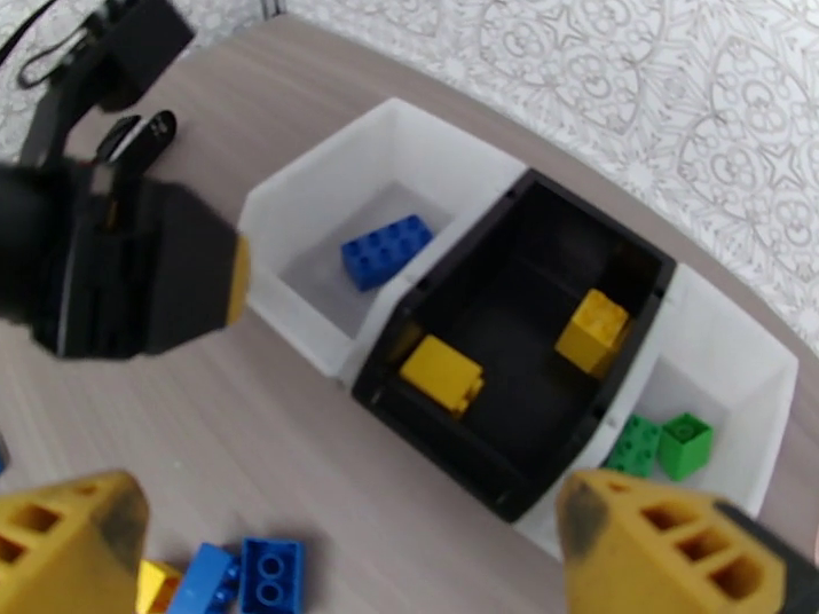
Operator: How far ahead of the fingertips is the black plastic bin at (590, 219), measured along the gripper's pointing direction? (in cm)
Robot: approx. 20.2 cm
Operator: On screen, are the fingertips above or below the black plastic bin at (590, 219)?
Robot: below
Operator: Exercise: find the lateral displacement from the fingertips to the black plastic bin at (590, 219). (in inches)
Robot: 5.8 in right
